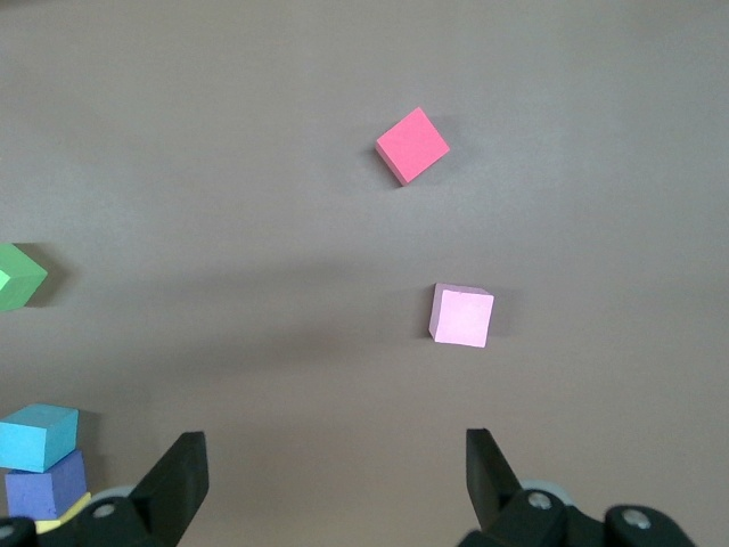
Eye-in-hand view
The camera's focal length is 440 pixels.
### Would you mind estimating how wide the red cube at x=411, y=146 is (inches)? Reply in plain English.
About 2.6 in across.

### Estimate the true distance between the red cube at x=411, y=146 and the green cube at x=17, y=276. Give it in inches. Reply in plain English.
~19.4 in

